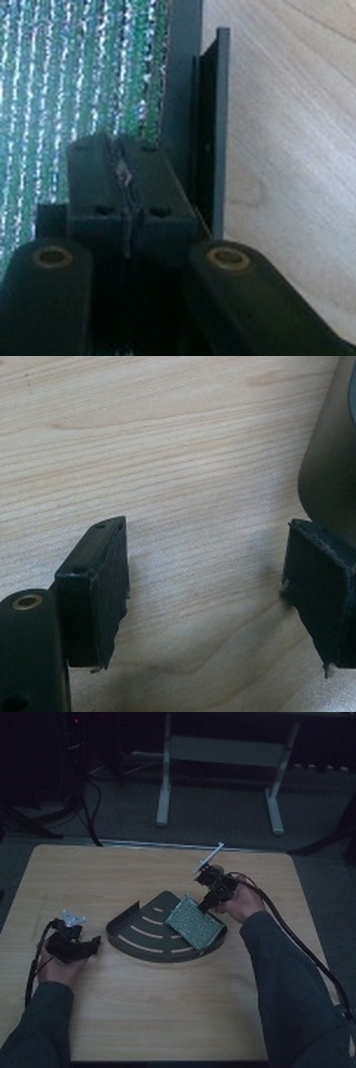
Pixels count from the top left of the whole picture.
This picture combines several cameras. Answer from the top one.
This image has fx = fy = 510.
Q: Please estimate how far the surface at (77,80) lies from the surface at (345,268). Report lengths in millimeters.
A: Around 116 millimeters
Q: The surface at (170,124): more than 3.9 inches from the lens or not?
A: Yes
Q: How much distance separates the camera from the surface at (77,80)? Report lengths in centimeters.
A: Around 13.4 centimeters
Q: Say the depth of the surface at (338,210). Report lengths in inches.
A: Around 7.5 inches
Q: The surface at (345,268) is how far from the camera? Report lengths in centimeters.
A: Around 19.2 centimeters
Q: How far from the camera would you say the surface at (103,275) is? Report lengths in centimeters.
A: Around 8.1 centimeters
